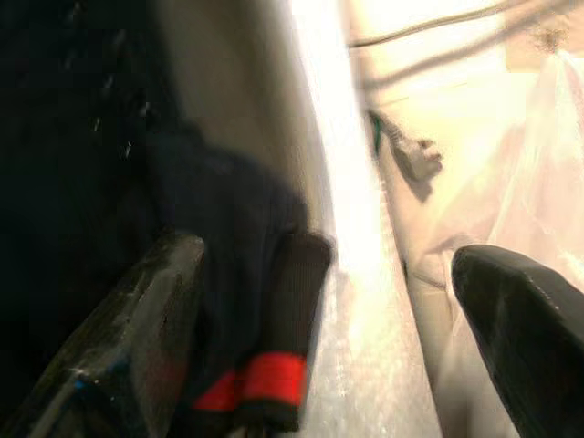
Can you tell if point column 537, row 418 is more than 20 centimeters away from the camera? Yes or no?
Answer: No
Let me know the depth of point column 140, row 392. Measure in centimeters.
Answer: About 6.4 centimeters from the camera.
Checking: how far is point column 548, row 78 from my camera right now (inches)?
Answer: Estimated at 15.7 inches.
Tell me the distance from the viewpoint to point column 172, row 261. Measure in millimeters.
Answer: The camera is 79 millimeters from point column 172, row 261.
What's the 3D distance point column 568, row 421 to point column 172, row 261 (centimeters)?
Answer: They're about 7.8 centimeters apart.
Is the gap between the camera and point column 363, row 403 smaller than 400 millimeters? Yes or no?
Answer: Yes
